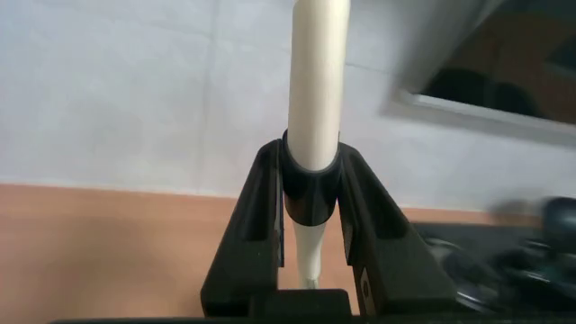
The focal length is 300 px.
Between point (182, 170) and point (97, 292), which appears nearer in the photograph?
point (97, 292)

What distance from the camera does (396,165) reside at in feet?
2.890

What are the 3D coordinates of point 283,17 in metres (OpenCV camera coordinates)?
(-0.008, -0.290, 0.566)

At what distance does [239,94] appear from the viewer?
2.084ft

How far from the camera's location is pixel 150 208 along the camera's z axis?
65.1 cm

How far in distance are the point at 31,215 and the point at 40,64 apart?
284 mm

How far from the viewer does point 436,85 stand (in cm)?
52.3

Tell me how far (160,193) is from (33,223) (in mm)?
241

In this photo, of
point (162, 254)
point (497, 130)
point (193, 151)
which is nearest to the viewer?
point (162, 254)

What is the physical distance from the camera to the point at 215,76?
59.9cm

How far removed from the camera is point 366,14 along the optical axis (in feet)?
1.969

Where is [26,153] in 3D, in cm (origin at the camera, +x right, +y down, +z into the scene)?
(-55.3, -2.5, 60.0)

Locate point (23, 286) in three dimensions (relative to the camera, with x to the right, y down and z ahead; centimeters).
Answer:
(-41.1, 18.9, 44.1)

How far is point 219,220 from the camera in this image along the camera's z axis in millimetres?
682

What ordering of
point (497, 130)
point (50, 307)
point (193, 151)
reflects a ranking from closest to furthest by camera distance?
1. point (50, 307)
2. point (193, 151)
3. point (497, 130)

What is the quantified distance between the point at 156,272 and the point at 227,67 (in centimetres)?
42.0

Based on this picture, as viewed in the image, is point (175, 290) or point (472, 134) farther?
point (472, 134)

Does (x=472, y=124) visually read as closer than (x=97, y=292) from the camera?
No

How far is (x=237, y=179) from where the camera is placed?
767 millimetres

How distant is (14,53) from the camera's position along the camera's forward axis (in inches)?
19.49

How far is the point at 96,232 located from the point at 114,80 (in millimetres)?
299

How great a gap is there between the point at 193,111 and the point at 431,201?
845 millimetres

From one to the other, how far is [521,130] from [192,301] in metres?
1.014
